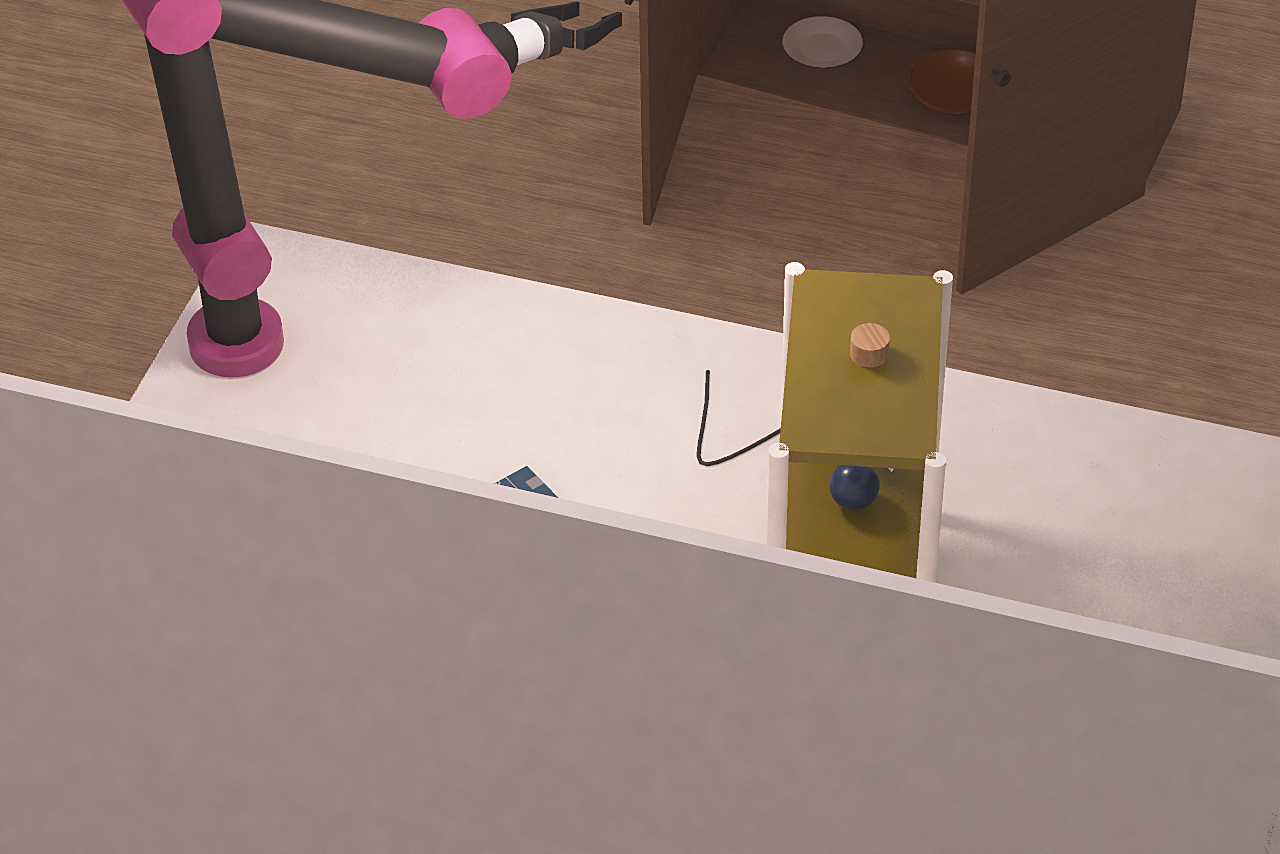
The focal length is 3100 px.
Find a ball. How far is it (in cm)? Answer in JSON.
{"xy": [854, 486], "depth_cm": 344.6}
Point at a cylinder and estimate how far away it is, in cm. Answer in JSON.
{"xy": [869, 345], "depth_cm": 336.0}
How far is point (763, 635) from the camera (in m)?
3.04
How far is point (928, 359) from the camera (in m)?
3.38
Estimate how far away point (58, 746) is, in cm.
357.2
